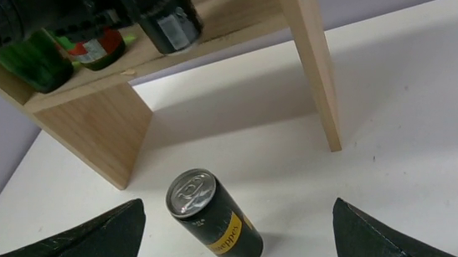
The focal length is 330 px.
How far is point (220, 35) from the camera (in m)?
0.335
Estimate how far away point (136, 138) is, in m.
0.647
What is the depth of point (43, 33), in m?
0.400
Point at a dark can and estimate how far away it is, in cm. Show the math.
Position in the image: (198, 201)
Opposite edges: (197, 239), (233, 203)
Size in the image = √((233 - 197)² + (239 - 203)²) = 51 px
Physical size ≈ 5.2 cm
Depth = focal length × physical size / size in the image = 330 × 5.2 / 51 = 33.6 cm
